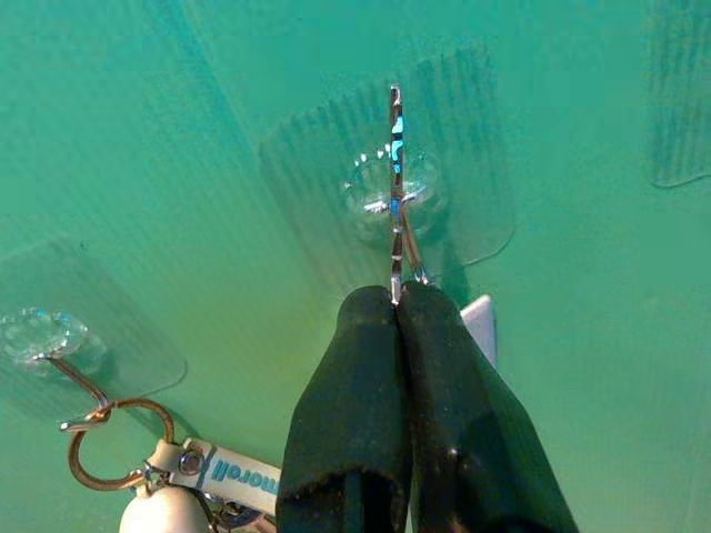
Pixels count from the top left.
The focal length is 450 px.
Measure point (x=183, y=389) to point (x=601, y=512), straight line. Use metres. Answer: My estimate is 0.196 m.
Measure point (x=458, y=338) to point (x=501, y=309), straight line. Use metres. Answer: My estimate is 0.061 m.
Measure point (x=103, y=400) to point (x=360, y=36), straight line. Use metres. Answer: My estimate is 0.120 m.
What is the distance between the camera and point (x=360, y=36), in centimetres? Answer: 9.1 cm or so.
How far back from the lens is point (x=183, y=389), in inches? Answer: Maybe 5.3 in.
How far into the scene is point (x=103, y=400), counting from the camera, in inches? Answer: Estimated at 5.1 in.
